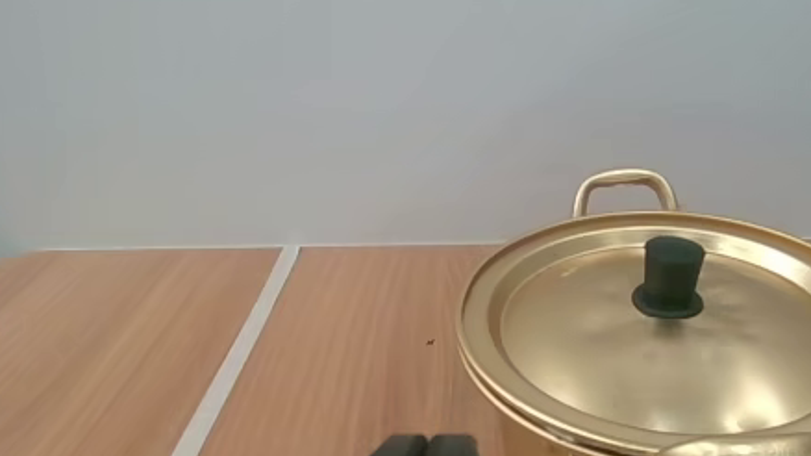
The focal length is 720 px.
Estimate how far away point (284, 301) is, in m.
0.436
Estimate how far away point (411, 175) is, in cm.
47.5
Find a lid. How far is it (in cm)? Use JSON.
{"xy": [639, 332], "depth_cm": 26.9}
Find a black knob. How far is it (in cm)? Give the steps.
Location: (665, 295)
Edges: (666, 318), (669, 236)
Span in pixels = √((669 − 666)² + (318 − 236)²) = 82 px
Physical span ≈ 3.1 cm
Distance = focal length × physical span ÷ span in pixels = 720 × 3.1 ÷ 82 = 27.2 cm
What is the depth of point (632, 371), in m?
0.254
